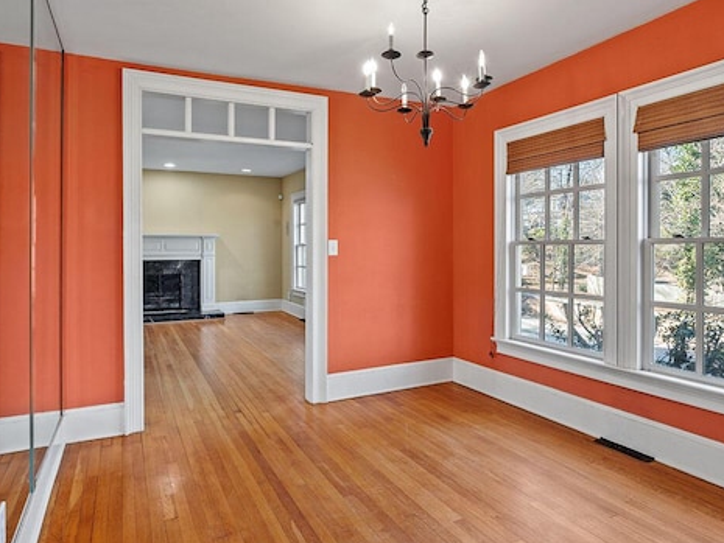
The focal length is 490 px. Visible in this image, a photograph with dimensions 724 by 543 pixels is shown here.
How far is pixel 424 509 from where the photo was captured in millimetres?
2517

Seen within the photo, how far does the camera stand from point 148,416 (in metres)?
3.88

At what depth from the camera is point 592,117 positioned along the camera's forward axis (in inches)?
130

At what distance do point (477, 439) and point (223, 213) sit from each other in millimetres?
7132

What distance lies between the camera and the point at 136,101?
139 inches

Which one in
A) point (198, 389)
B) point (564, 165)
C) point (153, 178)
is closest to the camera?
point (564, 165)

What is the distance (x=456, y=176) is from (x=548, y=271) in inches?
54.3

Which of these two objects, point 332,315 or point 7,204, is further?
point 332,315

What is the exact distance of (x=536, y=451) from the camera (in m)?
3.15

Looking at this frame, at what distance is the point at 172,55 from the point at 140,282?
5.25 ft

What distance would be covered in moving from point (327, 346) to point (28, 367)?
2142 millimetres

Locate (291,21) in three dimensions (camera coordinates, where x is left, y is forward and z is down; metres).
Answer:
(0.42, 2.93, -1.50)

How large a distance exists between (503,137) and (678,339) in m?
2.05

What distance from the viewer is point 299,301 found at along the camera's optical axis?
29.4 feet

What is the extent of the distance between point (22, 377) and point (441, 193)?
355 centimetres

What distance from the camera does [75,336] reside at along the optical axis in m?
3.45

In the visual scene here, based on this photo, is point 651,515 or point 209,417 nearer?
point 651,515

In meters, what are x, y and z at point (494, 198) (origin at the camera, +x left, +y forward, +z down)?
(-1.15, 4.23, -0.64)

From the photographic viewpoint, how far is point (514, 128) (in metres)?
3.97

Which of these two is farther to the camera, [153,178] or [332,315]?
[153,178]

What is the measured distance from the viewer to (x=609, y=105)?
3182mm

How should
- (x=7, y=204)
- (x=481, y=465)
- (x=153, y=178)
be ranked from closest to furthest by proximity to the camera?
1. (x=7, y=204)
2. (x=481, y=465)
3. (x=153, y=178)

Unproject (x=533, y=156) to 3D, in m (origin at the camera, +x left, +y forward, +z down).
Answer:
(-1.35, 3.81, -0.91)
